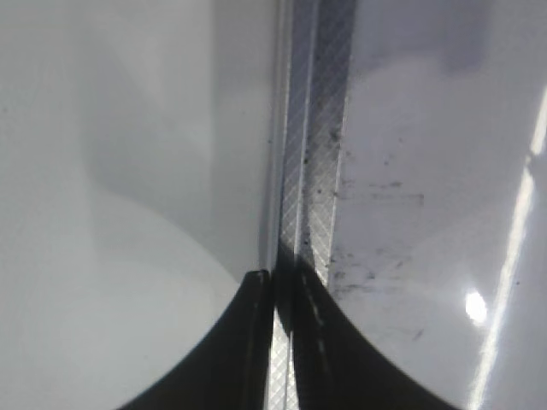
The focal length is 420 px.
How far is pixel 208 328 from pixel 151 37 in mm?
82

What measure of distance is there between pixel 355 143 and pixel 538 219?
6.4 cm

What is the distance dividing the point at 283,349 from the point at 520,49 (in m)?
0.104

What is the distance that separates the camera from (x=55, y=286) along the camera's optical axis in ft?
0.370

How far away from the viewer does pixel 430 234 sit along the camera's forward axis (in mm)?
123

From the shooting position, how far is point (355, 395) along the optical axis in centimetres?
6.3

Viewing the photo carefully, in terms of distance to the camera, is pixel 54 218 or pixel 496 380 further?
pixel 496 380

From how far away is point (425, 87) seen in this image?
108 mm

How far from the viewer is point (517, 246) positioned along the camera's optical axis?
0.425 ft

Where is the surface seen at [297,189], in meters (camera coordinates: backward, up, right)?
(-0.111, 0.000, 0.006)

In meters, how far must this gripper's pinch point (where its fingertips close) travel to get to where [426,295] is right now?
0.046

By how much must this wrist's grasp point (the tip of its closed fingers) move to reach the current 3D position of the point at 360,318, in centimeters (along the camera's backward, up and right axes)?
(-0.9, -0.7, 2.4)

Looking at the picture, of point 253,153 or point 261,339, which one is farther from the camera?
point 253,153

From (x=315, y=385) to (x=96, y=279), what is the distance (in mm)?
70

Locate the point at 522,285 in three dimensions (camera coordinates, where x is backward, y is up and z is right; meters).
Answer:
(-0.136, -0.030, 0.080)

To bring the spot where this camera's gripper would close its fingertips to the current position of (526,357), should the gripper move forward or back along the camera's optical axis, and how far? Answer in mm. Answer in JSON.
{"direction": "forward", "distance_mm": 28}

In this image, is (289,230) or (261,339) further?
(289,230)

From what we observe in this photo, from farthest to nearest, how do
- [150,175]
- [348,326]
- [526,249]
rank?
[526,249] → [150,175] → [348,326]

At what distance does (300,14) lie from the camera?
9.8cm

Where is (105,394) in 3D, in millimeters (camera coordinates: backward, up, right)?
(-127, -61, -50)

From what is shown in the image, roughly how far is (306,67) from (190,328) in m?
0.081

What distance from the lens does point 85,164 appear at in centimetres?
10.3

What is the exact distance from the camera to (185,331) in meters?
0.125

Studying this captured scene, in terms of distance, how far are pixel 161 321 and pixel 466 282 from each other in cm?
9.3

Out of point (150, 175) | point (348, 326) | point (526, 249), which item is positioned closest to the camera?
point (348, 326)

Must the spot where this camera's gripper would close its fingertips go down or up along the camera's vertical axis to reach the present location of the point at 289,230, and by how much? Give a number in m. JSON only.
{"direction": "up", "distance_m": 0.021}

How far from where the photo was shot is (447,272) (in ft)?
0.423
